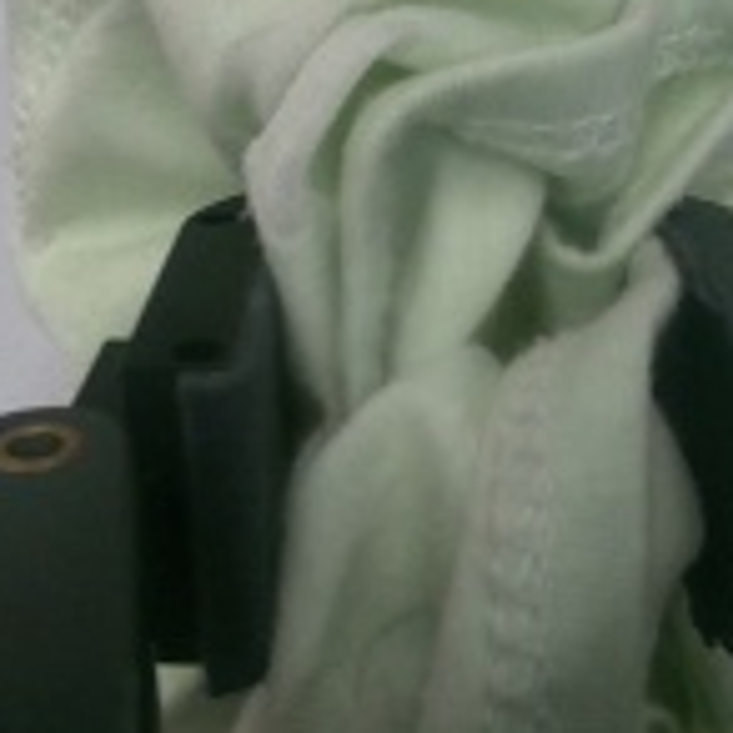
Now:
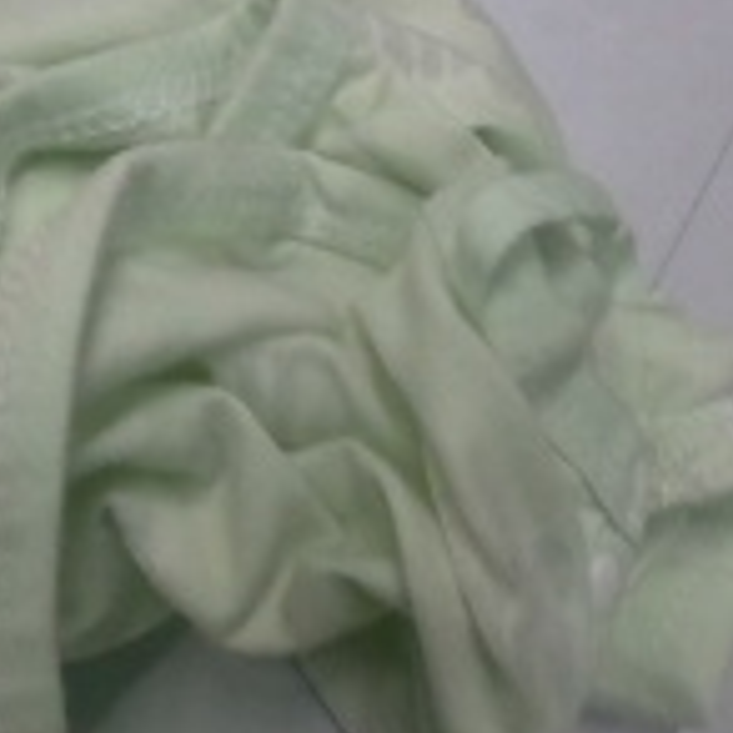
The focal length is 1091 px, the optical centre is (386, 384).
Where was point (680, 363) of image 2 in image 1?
out of view
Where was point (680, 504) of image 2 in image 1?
out of view
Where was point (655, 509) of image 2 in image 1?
out of view
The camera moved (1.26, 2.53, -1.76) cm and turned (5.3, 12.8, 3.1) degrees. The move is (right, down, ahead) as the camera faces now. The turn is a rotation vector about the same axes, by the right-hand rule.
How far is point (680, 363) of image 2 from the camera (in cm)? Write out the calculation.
Same point in image 1: out of view, so can't triangulate
Estimated depth ≈ 15.1 cm
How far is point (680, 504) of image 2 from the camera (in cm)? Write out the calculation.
Same point in image 1: out of view, so can't triangulate
Estimated depth ≈ 14.5 cm
